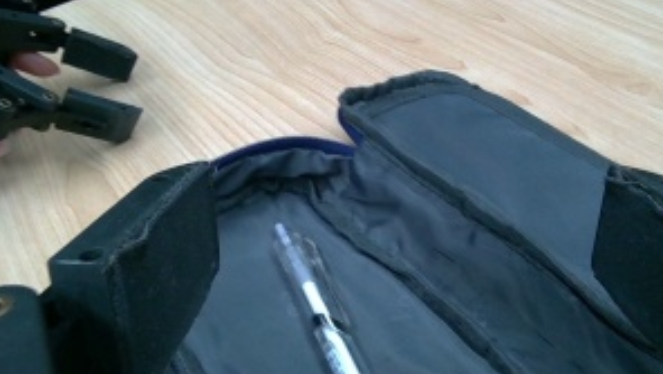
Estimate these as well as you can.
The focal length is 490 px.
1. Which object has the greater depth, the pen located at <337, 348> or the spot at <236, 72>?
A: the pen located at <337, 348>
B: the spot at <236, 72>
B
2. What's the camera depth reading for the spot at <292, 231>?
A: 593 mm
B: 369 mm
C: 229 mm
C
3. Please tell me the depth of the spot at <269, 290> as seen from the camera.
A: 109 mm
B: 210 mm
B
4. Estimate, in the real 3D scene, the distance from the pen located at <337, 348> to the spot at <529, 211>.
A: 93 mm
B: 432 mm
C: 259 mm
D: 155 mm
A
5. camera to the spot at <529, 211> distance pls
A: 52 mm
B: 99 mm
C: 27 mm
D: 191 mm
D
